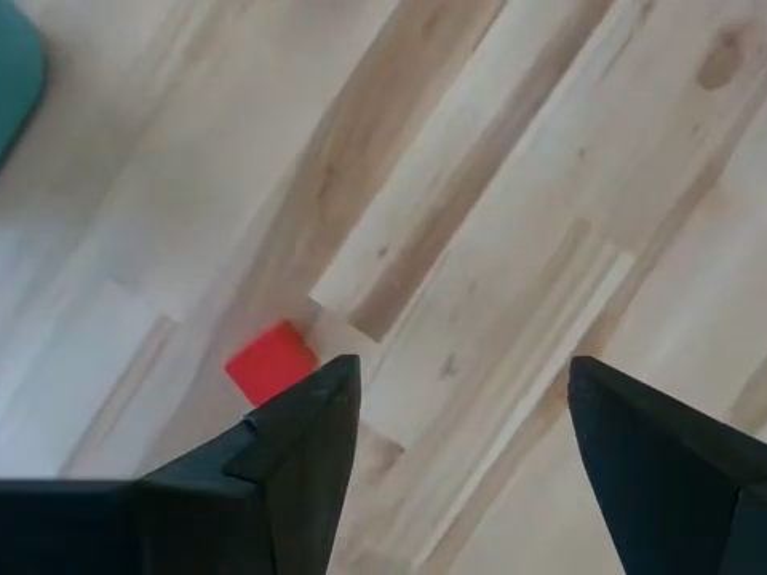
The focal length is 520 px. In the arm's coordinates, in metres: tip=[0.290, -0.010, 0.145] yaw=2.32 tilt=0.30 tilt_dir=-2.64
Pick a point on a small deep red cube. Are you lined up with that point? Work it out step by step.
Small deep red cube: at (270, 361)
Going straight down, the gripper lands at: (425, 311)
Error right in the image ≈ -0.073 m
Error up in the image ≈ -0.020 m
Image right, in the arm's axes = (cos(yaw), sin(yaw)) = (cos(2.32), sin(2.32)) = (-0.681, 0.732)
Image up, in the arm's axes = (-sin(yaw), cos(yaw)) = (-0.732, -0.681)
Move = error right × image right + error up × image up = -0.073 × (-0.681, 0.732) + (-0.020) × (-0.732, -0.681) = (0.064, -0.040) m
Target = tip + move = (0.290, -0.010) + (0.064, -0.040) = (0.354, -0.050) m
Distance to move = √(0.064² + (-0.040)²) = 0.075 m
Lined up (within 0.02 m)? 0.075 ≥ 0.02, so no
